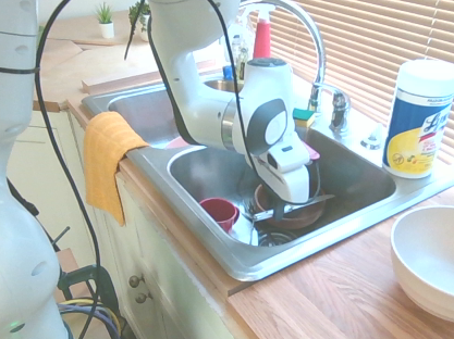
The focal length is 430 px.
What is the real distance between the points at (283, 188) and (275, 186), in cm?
3.3
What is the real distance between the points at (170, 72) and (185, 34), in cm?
12.0
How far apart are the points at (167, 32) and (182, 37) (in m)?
0.022
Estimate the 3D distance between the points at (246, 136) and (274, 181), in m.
0.187
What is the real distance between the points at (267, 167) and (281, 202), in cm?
8.6
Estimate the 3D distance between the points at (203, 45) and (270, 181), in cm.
36.4
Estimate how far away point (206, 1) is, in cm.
46.9
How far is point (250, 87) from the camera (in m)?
0.674
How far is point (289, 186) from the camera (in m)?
0.758
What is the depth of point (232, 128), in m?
0.659
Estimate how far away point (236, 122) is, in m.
0.654
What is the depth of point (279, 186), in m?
0.809
